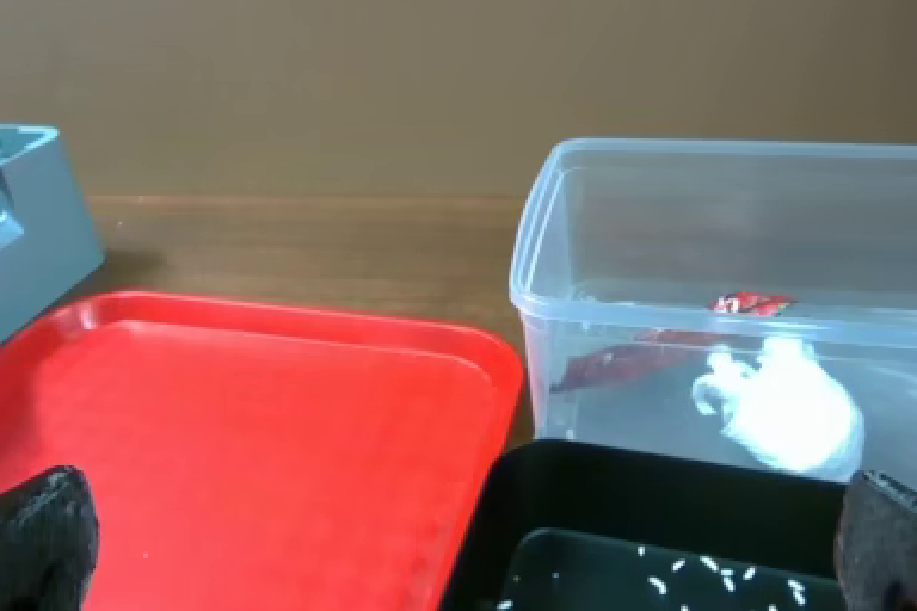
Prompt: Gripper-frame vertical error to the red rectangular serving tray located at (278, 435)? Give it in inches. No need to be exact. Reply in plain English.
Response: For the arm to point straight at the red rectangular serving tray located at (278, 435), its up/down shift in the gripper frame is 7 inches down.

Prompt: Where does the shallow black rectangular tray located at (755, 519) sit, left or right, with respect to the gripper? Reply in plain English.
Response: Relative to my fingers, the shallow black rectangular tray located at (755, 519) is on my right.

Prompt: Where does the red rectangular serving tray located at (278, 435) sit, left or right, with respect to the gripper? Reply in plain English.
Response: Relative to my fingers, the red rectangular serving tray located at (278, 435) is on my left.

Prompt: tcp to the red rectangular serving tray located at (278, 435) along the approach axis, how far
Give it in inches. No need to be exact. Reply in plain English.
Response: In the pointing direction, the distance still to close between the jaws and the red rectangular serving tray located at (278, 435) is 9 inches.

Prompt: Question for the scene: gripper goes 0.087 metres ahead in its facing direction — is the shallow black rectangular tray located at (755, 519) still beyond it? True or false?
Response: True

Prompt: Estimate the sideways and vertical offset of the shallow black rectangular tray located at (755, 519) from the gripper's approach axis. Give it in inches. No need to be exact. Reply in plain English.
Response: To line the gripper up with the shallow black rectangular tray located at (755, 519) in its own frame, it should move 4 inches to the right and 6 inches down.

